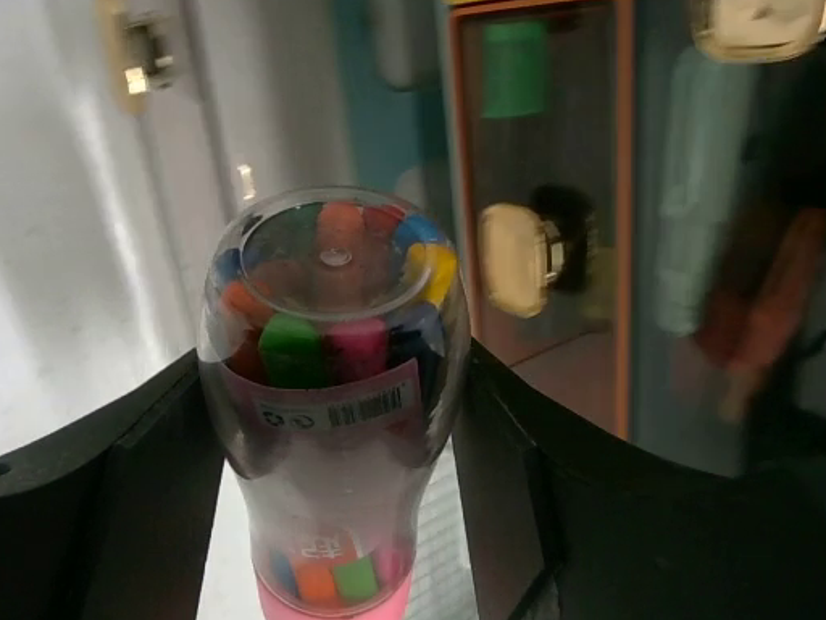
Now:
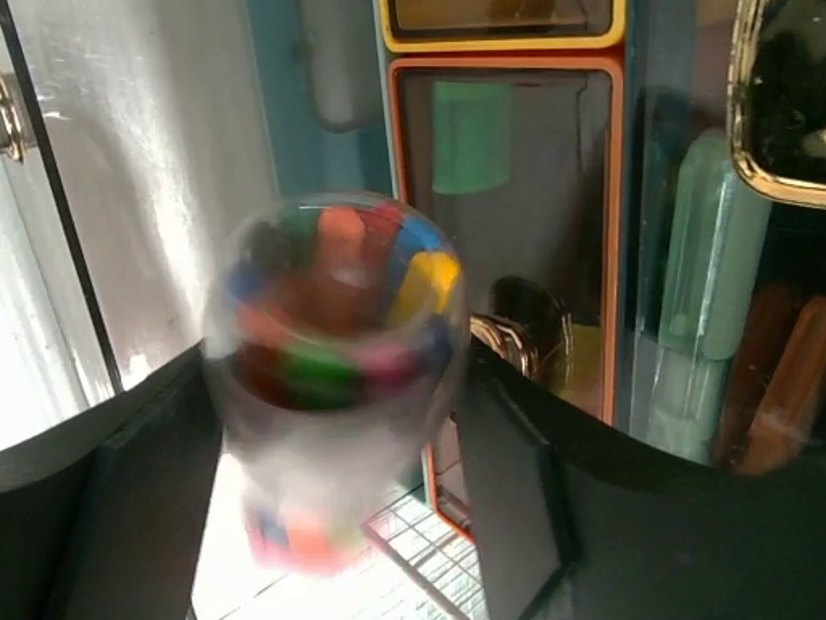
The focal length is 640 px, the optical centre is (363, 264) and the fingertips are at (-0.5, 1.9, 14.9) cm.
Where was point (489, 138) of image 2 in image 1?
[530, 66]
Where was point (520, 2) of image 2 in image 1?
out of view
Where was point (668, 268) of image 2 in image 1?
[667, 154]
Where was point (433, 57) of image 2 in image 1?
[484, 4]
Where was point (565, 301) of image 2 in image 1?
[592, 194]
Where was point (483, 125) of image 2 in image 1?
[524, 56]
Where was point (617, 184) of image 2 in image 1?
[629, 92]
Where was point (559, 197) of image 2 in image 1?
[585, 110]
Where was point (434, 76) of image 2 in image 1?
[485, 21]
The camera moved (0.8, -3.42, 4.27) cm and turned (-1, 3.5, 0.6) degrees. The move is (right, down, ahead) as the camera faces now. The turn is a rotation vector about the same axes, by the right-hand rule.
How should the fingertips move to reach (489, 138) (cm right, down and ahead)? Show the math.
Match in image 1: (530, 66)
Lens distortion: small
Without the rotation = (530, 66) rotated by (1, -3.5, -0.6) degrees = (488, 55)
Disparity in y = 55 - 138 = -83 px
Pixels from centre = 55 - 264 = -209 px
Depth = (focal length · move down - pixels from centre · move ahead) / disparity = (640 · (-3.42) - (-209) · 4.27) / (-83) = (-2188.8 - (-892.43)) / (-83) = -1296.37 / (-83) = 15.6 cm
Right of the camera = (x - centre x) · depth / focal length = (489 - 363) · 15.6 / 640 = 3.1 cm
Down from the camera = (y - centre y) · depth / focal length = (138 - 264) · 15.6 / 640 = -3.1 cm
Offset = (right, down, depth) - fingertips = (3.1, -3.1, 15.6) - (-0.5, 1.9, 14.9) = (3.6, -5.0, 0.7) cm
Between the fingers? no
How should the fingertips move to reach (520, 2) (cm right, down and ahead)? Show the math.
Match in image 1: out of view, so can't triangulate
Estimated depth ≈ 13.5 cm
Right of the camera = (x - centre x) · depth / focal length = (520 - 363) · 13.5 / 640 = 3.3 cm
Down from the camera = (y - centre y) · depth / focal length = (2 - 264) · 13.5 / 640 = -5.5 cm
Offset = (right, down, depth) - fingertips = (3.3, -5.5, 13.5) - (-0.5, 1.9, 14.9) = (3.8, -7.4, -1.4) cm
Between the fingers? no
